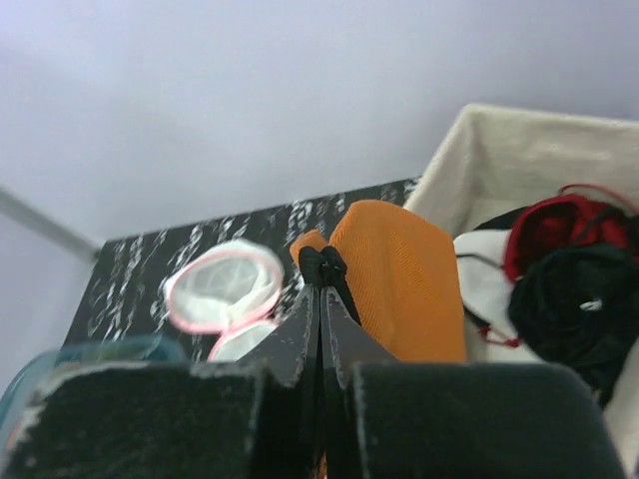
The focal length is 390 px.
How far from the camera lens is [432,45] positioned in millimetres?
481

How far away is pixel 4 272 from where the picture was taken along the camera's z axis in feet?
2.487

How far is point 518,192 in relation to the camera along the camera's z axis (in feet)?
1.785

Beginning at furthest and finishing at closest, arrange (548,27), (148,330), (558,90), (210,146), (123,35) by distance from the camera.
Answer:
(148,330) → (210,146) → (558,90) → (123,35) → (548,27)

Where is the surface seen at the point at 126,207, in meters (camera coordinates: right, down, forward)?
(-0.408, -0.076, 0.805)

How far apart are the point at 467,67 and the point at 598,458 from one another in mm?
559

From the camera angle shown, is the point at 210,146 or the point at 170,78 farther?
the point at 210,146

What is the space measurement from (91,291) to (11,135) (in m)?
0.347

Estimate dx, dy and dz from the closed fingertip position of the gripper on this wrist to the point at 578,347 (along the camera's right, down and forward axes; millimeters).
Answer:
(246, 80, 222)

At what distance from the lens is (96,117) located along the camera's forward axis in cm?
60.3

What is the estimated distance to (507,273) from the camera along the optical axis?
1.460ft

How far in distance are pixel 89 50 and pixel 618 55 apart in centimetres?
67.2

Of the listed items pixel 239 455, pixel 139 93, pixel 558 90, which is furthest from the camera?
pixel 139 93

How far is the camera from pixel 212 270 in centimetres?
71.7

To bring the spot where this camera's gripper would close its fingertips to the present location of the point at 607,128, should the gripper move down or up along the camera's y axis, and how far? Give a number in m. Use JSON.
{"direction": "up", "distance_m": 0.138}

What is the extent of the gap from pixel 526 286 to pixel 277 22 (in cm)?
41.9

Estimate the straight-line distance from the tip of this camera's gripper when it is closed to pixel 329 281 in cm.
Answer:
0.7

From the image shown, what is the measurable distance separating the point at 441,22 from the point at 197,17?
0.957 ft

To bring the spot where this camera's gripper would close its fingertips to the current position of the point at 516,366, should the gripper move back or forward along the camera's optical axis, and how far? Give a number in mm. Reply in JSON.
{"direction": "back", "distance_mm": 115}

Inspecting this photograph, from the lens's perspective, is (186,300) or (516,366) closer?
(516,366)

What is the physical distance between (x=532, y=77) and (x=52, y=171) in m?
0.812

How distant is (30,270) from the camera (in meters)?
0.805

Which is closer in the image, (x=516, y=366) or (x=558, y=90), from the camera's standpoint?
(x=516, y=366)

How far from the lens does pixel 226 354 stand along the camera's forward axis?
61.5 centimetres

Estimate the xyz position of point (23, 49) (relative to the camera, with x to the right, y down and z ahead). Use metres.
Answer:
(-0.396, -0.256, 0.511)

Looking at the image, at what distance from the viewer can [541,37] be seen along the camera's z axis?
465 mm

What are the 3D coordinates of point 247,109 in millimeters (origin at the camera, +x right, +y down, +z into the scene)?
(-113, -200, 579)
